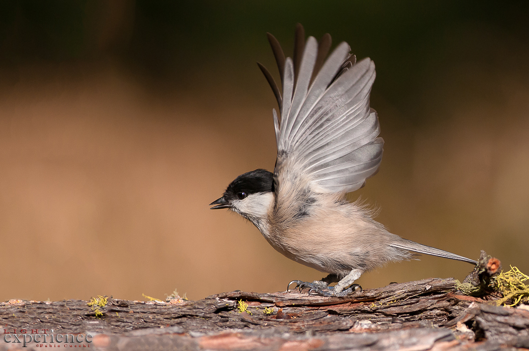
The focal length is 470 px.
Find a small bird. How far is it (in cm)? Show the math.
Position in the image: (322, 169)
Edge pixels: (301, 26), (335, 294)
Size in pixels = √((335 − 301)² + (294 − 26)²) = 270 px
True size ≈ 11.0 cm
Depth = focal length × true size / size in pixels = 470 × 11.0 / 270 = 19.1 cm
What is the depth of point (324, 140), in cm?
18.4
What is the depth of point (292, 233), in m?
0.193
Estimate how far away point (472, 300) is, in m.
0.160
